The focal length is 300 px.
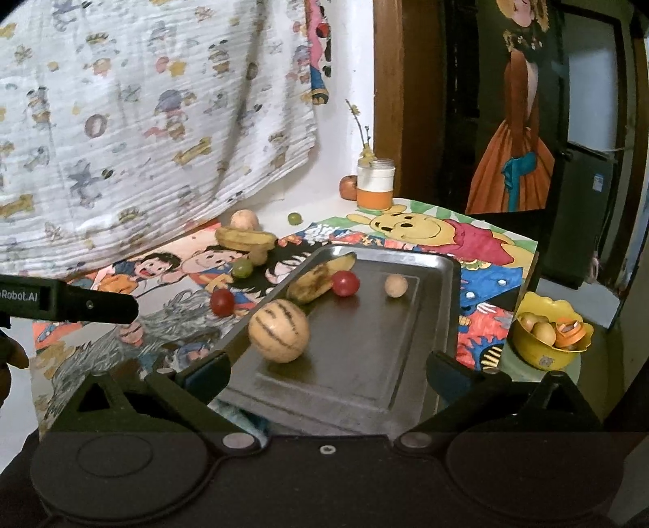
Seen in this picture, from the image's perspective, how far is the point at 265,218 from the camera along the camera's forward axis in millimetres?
586

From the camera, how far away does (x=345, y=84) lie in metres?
0.628

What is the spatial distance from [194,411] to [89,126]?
446mm

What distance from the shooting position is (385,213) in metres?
0.625

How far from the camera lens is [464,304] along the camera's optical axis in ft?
1.067

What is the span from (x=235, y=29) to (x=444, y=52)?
1.972 ft

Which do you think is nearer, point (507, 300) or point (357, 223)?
point (507, 300)

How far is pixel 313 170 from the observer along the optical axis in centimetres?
66.3

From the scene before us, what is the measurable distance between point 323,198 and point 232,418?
588 millimetres

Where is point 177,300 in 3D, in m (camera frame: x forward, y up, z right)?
(0.334, -0.025, -0.182)

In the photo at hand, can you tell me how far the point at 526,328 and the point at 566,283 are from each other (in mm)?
1418

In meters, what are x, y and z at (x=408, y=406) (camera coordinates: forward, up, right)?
(0.210, -0.096, 0.061)

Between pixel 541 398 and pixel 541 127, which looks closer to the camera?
pixel 541 398

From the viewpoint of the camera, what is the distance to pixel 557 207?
3.726ft

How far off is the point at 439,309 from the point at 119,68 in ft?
1.753

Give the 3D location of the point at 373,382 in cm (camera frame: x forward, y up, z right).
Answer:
(23.5, -8.3, 3.7)

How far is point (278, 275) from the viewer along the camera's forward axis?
1.301 ft

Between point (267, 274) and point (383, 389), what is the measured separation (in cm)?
23.2

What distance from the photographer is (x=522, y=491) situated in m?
0.035

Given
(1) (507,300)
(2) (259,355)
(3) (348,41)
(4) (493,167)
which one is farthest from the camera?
(4) (493,167)

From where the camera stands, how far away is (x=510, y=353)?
59.3 centimetres

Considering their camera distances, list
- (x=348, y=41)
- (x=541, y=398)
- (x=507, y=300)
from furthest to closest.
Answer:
(x=348, y=41), (x=507, y=300), (x=541, y=398)

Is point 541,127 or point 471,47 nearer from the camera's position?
point 471,47
